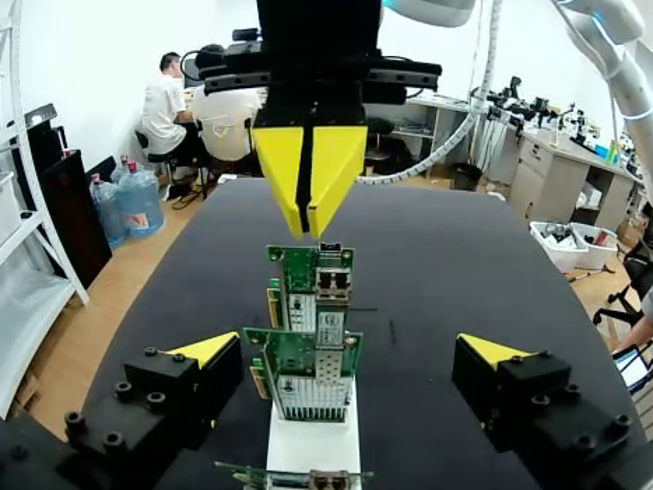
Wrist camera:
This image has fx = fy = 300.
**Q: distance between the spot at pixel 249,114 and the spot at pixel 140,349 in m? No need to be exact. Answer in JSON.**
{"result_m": 1.8}

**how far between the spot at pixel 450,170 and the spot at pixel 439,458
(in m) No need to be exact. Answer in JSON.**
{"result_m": 2.9}

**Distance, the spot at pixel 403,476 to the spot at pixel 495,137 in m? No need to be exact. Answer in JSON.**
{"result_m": 2.6}

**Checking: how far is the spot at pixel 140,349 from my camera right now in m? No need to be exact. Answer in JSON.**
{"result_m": 0.3}

